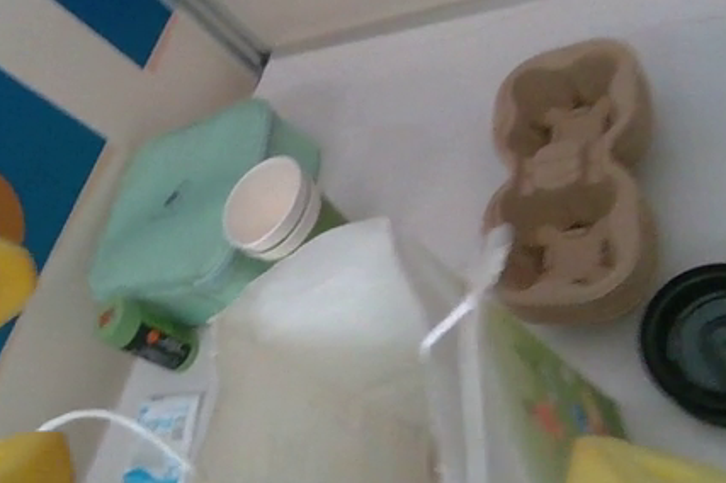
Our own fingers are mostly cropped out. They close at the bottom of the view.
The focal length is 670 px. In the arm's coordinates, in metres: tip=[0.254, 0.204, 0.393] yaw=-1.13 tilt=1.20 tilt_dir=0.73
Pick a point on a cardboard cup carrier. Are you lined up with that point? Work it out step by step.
Cardboard cup carrier: pixel (570, 177)
Where the gripper would land if lowered vertically: below the image
Error right in the image ≈ -0.014 m
Error up in the image ≈ 0.271 m
Image right, in the arm's axes = (cos(yaw), sin(yaw)) = (cos(-1.13), sin(-1.13)) = (0.427, -0.904)
Image up, in the arm's axes = (-sin(yaw), cos(yaw)) = (0.904, 0.427)
Move = error right · image right + error up · image up = -0.014 · (0.427, -0.904) + 0.271 · (0.904, 0.427) = (0.239, 0.128) m
Goal = tip + move = (0.254, 0.204) + (0.239, 0.128) = (0.493, 0.332) m
Length of the move = √(0.239² + 0.128²) = 0.271 m
Lined up (within 0.02 m)? 0.271 ≥ 0.02, so no
